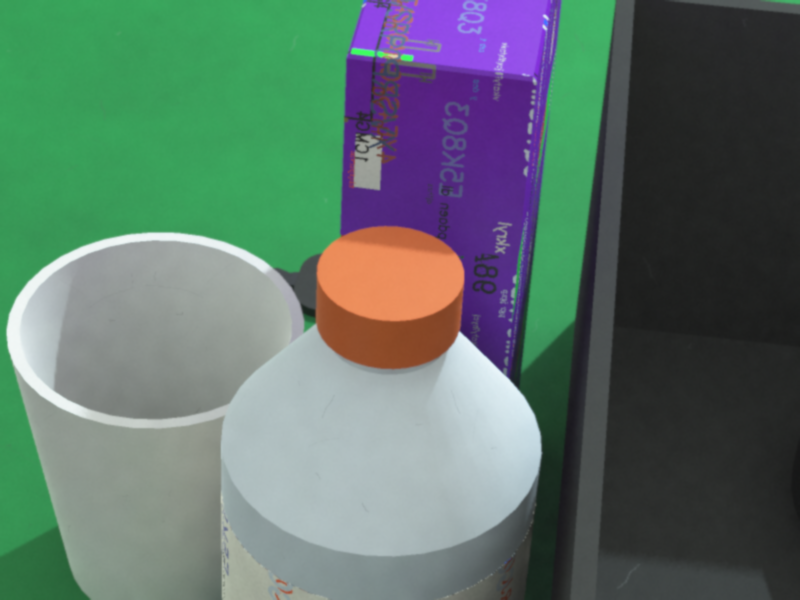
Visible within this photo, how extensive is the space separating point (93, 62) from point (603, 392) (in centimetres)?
34.5

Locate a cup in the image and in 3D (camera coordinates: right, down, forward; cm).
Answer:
(143, 362), at (-6.8, 1.7, 59.3)

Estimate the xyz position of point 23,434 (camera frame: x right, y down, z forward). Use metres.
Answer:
(-0.107, 0.038, 0.632)

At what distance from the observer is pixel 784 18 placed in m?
0.598

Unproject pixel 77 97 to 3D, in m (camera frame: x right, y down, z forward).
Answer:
(-0.110, -0.069, 0.757)

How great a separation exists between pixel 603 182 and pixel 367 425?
4.40 inches

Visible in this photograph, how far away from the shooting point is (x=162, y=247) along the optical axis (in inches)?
22.62

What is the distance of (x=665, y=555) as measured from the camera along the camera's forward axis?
60.4 cm

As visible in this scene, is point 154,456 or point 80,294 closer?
point 154,456

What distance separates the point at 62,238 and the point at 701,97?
0.210m

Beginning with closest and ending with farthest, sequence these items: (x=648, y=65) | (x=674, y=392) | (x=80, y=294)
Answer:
(x=80, y=294) < (x=648, y=65) < (x=674, y=392)

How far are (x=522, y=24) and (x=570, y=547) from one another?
4.42 inches

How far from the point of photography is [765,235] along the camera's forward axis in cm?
64.6

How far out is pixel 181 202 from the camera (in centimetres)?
71.6

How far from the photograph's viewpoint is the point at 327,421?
45.8 centimetres

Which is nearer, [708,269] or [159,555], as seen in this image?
[159,555]

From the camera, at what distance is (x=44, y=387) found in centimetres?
53.0

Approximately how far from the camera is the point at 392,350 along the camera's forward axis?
0.447 meters
